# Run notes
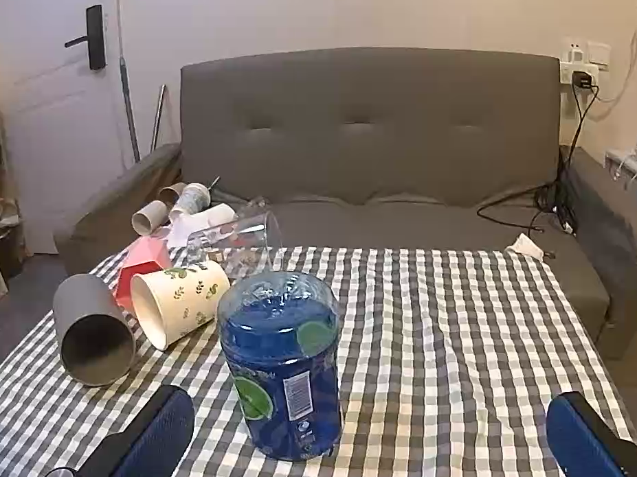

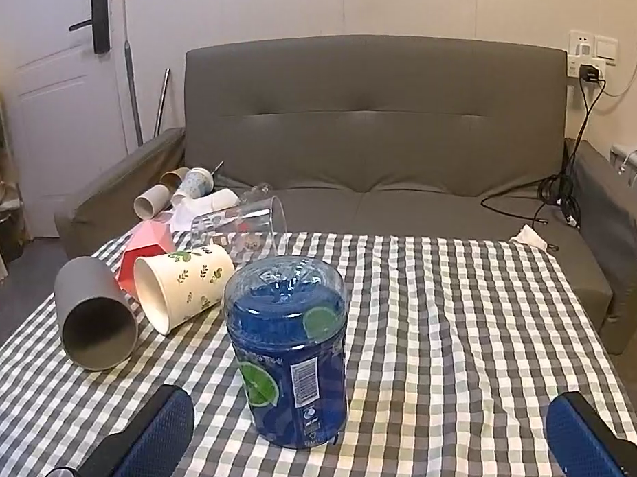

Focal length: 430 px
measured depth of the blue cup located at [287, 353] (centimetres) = 21.3
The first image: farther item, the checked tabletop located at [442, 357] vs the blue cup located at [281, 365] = checked tabletop
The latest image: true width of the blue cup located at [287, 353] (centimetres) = 6.3
